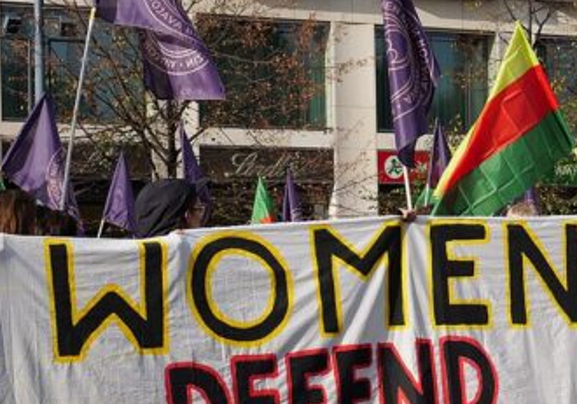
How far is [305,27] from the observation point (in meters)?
22.3

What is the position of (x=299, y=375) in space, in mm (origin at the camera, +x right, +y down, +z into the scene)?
(45, 675, 4798)

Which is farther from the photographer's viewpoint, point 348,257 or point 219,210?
point 219,210

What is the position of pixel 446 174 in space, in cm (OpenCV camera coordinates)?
(75, -13, 591)

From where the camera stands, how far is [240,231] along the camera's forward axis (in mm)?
4823

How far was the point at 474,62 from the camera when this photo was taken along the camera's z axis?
25.7m

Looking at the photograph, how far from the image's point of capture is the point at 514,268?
5206 millimetres

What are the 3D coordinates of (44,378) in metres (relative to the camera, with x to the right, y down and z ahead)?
(-0.87, 0.63, 4.38)

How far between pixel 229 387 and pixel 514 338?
1.26m

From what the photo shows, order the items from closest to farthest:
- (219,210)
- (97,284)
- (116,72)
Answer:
(97,284) → (116,72) → (219,210)

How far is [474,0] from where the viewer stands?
26.0 metres

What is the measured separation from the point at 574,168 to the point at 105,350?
19698 mm

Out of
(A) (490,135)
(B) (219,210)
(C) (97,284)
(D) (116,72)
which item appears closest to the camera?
(C) (97,284)

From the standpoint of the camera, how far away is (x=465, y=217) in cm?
523

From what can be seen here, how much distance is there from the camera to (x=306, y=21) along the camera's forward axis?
23193mm

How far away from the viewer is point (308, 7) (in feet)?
80.4

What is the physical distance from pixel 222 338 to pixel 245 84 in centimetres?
1696

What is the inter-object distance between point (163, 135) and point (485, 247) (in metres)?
14.3

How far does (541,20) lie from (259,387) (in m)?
22.7

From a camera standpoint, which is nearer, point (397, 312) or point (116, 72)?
point (397, 312)

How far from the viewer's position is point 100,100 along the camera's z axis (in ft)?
62.9

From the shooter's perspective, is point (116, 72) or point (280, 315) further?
point (116, 72)

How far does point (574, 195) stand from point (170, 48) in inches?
753
